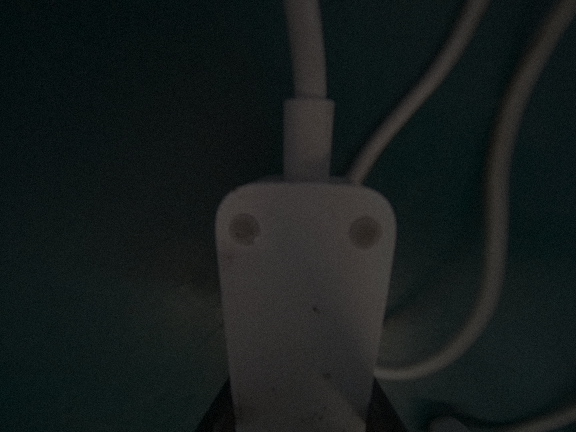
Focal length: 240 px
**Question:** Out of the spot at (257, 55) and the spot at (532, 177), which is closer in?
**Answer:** That would be the spot at (257, 55).

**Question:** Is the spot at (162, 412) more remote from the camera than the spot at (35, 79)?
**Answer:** Yep.

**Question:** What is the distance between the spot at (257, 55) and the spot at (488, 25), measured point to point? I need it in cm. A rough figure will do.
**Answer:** Looks like 11 cm.

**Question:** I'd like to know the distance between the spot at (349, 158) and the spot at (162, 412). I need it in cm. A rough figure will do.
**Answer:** I get 17 cm.

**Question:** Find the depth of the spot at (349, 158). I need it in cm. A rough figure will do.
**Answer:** Around 12 cm.

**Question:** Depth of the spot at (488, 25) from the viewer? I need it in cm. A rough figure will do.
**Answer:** 12 cm, roughly.

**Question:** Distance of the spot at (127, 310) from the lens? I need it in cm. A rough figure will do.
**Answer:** Depth: 12 cm.

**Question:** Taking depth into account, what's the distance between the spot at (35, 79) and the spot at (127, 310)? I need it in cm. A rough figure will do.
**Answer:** ~10 cm

